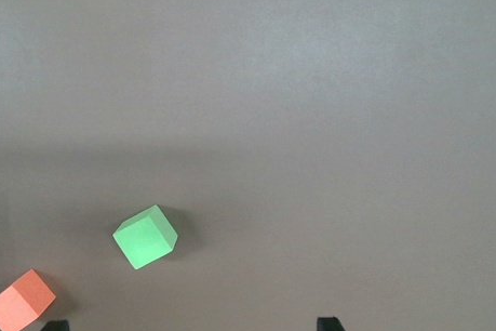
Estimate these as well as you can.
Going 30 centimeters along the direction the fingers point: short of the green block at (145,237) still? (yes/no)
Yes
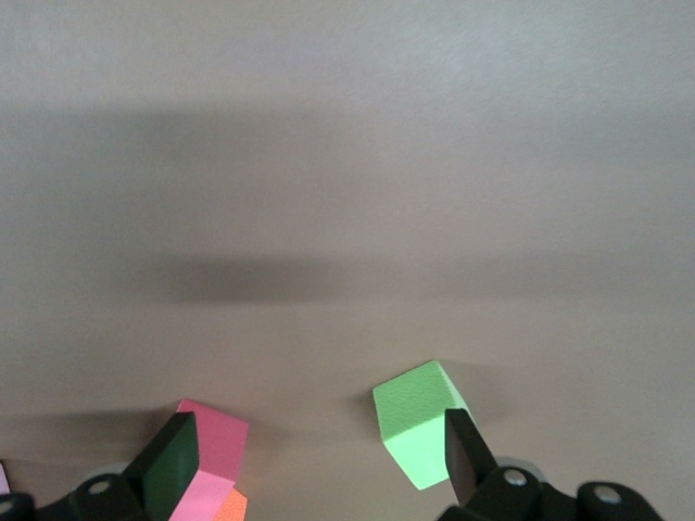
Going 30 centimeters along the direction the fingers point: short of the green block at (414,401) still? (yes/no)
No
